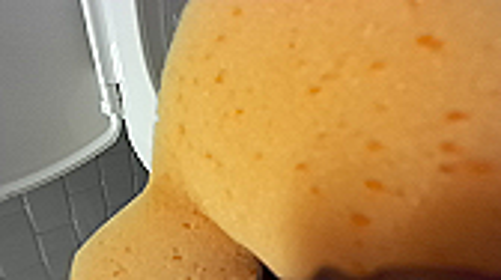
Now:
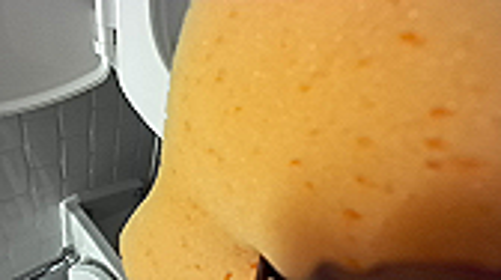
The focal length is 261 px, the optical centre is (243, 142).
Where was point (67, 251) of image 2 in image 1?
out of view
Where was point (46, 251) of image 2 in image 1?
out of view
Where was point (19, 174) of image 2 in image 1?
[63, 250]
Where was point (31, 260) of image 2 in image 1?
out of view
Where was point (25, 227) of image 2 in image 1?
out of view
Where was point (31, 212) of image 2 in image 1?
out of view
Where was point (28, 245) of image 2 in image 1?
out of view
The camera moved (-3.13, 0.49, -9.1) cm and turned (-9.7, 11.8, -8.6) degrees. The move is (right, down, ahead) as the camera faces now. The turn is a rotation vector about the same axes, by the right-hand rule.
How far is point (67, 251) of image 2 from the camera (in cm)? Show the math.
Same point in image 1: out of view, so can't triangulate
Depth ≈ 86.4 cm
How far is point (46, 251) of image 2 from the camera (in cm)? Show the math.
Same point in image 1: out of view, so can't triangulate
Depth ≈ 84.3 cm
